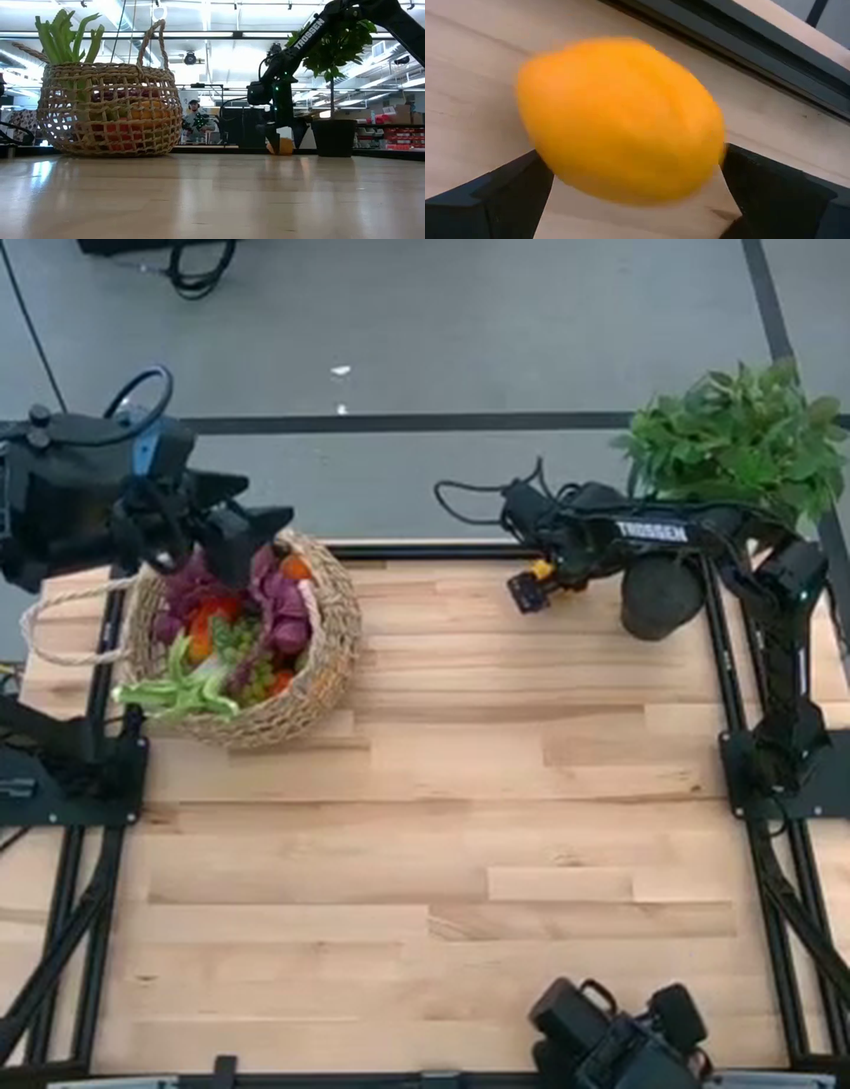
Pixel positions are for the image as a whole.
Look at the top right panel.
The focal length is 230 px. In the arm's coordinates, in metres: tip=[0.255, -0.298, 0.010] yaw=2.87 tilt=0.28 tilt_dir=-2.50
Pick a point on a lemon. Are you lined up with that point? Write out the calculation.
Lemon: at (621, 121)
Going straight down, the gripper lands at: (641, 151)
Offset right in the image ≈ -0.014 m
Offset up in the image ≈ 0.019 m
Image right, in the arm's axes = (cos(yaw), sin(yaw)) = (cos(2.87), sin(2.87)) = (-0.963, 0.268)
Image up, in the arm's axes = (-sin(yaw), cos(yaw)) = (-0.268, -0.963)
Move = offset right × image right + offset up × image up = -0.014 × (-0.963, 0.268) + 0.019 × (-0.268, -0.963) = (0.008, -0.022) m
New position = tip + move = (0.255, -0.298) + (0.008, -0.022) = (0.263, -0.320) m
Length of the move = √(0.008² + (-0.022)²) = 0.023 m
Lined up (within 0.02 m)? 0.023 ≥ 0.02, so no
